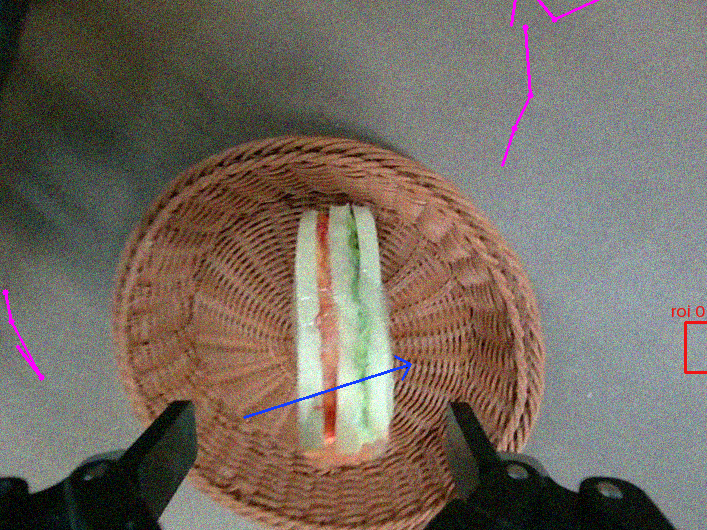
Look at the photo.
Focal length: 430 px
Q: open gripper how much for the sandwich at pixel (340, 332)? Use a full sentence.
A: The width of the sandwich at pixel (340, 332) is 0.050 meters.
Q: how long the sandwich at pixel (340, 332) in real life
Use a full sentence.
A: Measured end to end, the sandwich at pixel (340, 332) is approximately 0.151 meters.
